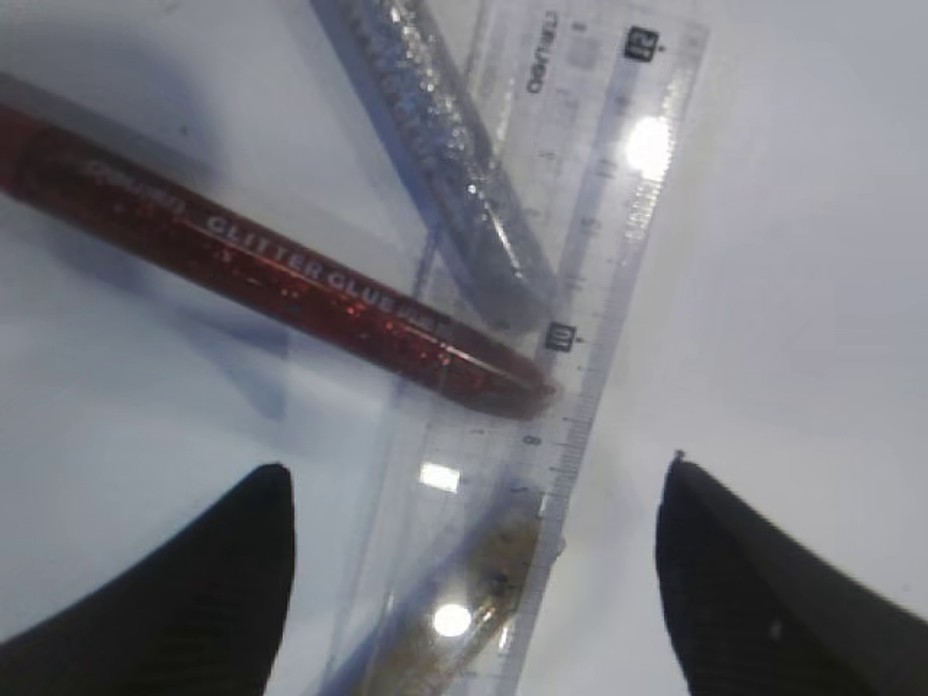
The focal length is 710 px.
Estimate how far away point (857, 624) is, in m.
0.073
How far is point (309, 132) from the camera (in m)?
0.127
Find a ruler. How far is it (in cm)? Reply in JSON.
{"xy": [582, 100], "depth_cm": 12.8}
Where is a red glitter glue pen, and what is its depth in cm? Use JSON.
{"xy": [52, 170], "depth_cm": 11.6}
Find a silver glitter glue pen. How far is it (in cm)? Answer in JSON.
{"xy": [387, 44], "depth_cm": 11.7}
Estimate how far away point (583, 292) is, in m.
0.136
